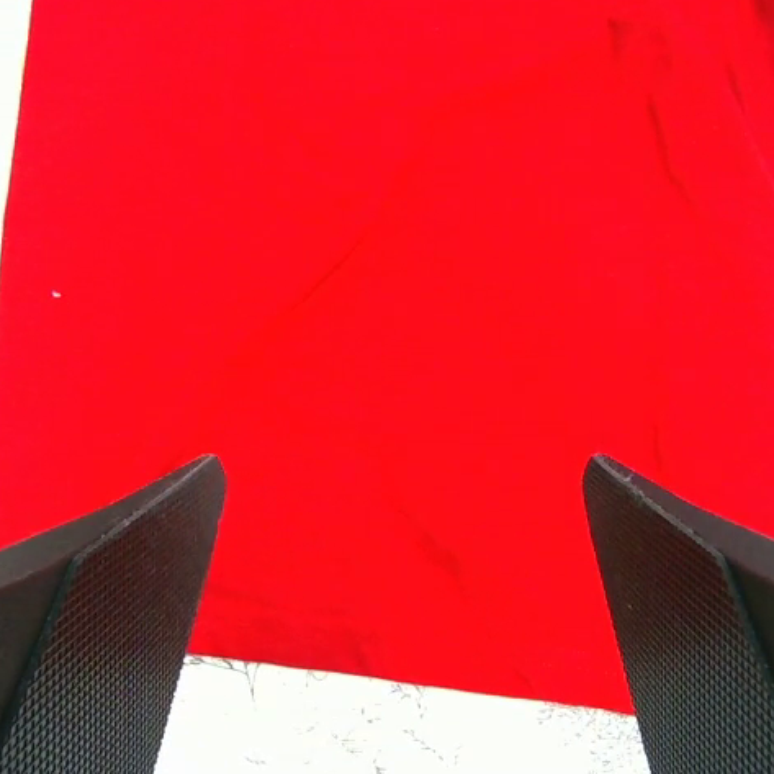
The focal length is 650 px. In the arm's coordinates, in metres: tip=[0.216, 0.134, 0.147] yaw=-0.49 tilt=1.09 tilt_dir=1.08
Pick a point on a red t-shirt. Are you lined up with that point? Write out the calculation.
Red t-shirt: pixel (401, 251)
Where the gripper would land if lowered straight down: (404, 499)
Gap right in the image ≈ -0.003 m
Gap up in the image ≈ 0.113 m
Image right, in the arm's axes = (cos(yaw), sin(yaw)) = (cos(-0.49), sin(-0.49)) = (0.882, -0.471)
Image up, in the arm's axes = (-sin(yaw), cos(yaw)) = (0.471, 0.882)
Move = gap right × image right + gap up × image up = -0.003 × (0.882, -0.471) + 0.113 × (0.471, 0.882) = (0.051, 0.101) m
Goal = tip + move = (0.216, 0.134) + (0.051, 0.101) = (0.267, 0.235) m
Length of the move = √(0.051² + 0.101²) = 0.113 m
Lined up (within 0.02 m)? 0.113 ≥ 0.02, so no
